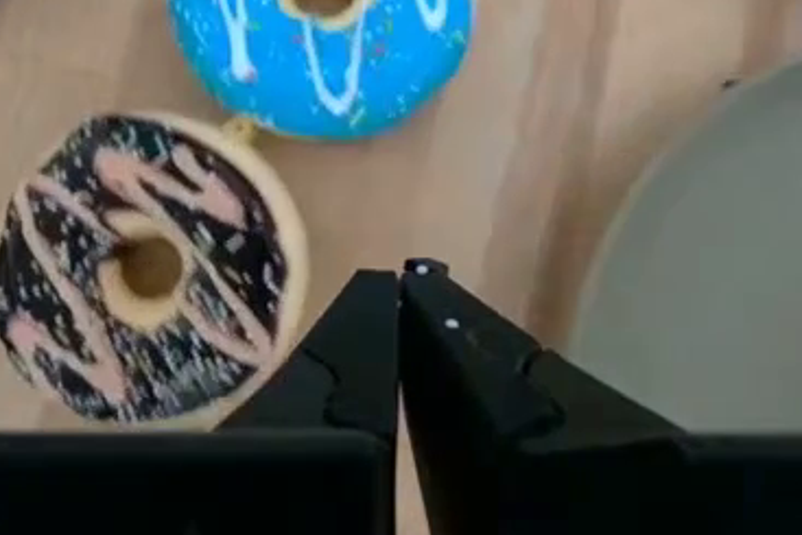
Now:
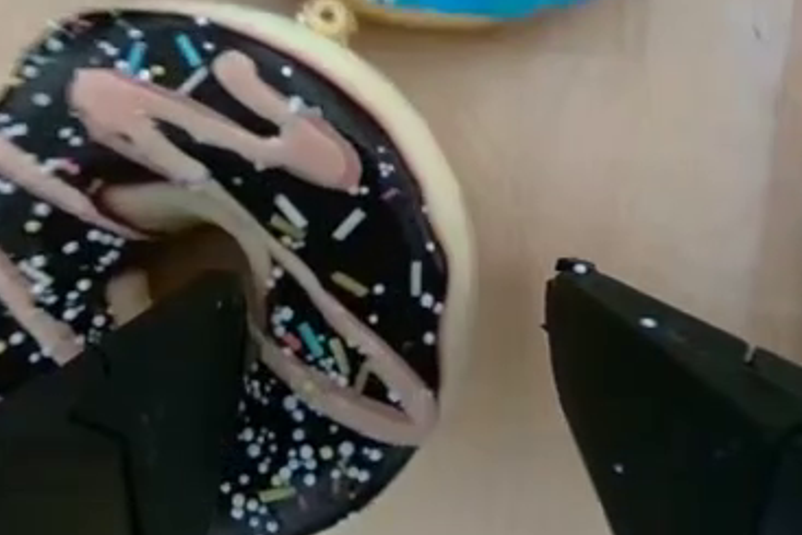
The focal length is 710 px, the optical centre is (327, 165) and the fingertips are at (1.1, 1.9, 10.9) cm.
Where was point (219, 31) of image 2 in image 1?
[176, 134]
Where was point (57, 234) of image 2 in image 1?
[77, 233]
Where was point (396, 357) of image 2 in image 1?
[252, 315]
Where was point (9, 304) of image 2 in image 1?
[45, 268]
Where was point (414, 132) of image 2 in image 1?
[276, 194]
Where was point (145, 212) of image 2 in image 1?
[126, 227]
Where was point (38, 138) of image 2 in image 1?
[73, 181]
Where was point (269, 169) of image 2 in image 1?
[196, 210]
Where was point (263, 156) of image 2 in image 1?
[193, 203]
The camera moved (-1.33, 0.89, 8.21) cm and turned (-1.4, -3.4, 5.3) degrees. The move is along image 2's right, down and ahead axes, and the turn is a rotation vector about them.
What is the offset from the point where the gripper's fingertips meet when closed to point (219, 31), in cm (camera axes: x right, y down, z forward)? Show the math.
Match in image 1: (176, 134)
Lens distortion: small
With the camera's turn undone = (176, 134) rotated by (1.4, 3.4, -5.3) degrees = (216, 129)
Shift in y = 129 - 31 = 98 px
Pixels from centre = 129 - 165 = -36 px
Depth = (focal length × move down - pixels from centre × move ahead) / shift = (710 × 0.89 - (-36) × 8.21) / 98 = (631.9 - (-295.56)) / 98 = 927.46 / 98 = 9.5 cm
Right of the camera = (x - centre x) × depth / focal length = (219 - 327) × 9.5 / 710 = -1.4 cm
Down from the camera = (y - centre y) × depth / focal length = (31 - 165) × 9.5 / 710 = -1.8 cm
From the fingertips = (right, down, depth) - fingertips = (-1.4, -1.8, 9.5) - (1.1, 1.9, 10.9) = (-2.5, -3.7, -1.4) cm
Between the fingers? no
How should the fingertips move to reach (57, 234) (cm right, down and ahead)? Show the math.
Match in image 1: (77, 233)
Lens distortion: small
With the camera's turn undone = (77, 233) rotated by (1.4, 3.4, -5.3) degrees = (130, 235)
Shift in x = 130 - 57 = 73 px
Pixels from centre = 130 - 327 = -197 px
Depth = (focal length × move right - pixels from centre × move ahead) / shift = (710 × (-1.33) - (-197) × 8.21) / 73 = (-944.3 - (-1617.37)) / 73 = 673.07 / 73 = 9.2 cm
Right of the camera = (x - centre x) × depth / focal length = (57 - 327) × 9.2 / 710 = -3.5 cm
Down from the camera = (y - centre y) × depth / focal length = (234 - 165) × 9.2 / 710 = 0.9 cm
From the fingertips = (right, down, depth) - fingertips = (-3.5, 0.9, 9.2) - (1.1, 1.9, 10.9) = (-4.6, -1.0, -1.7) cm
Between the fingers? maybe
